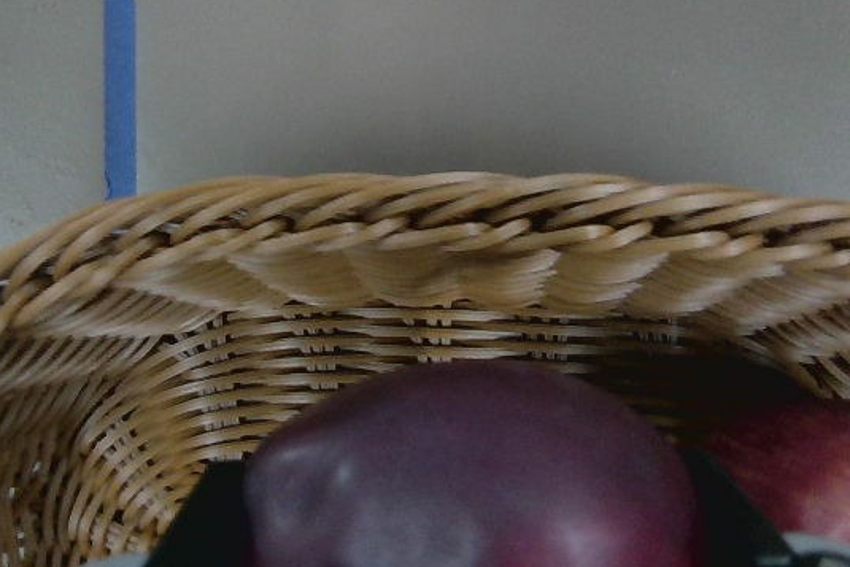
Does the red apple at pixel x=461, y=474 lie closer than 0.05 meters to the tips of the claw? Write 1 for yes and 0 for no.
1
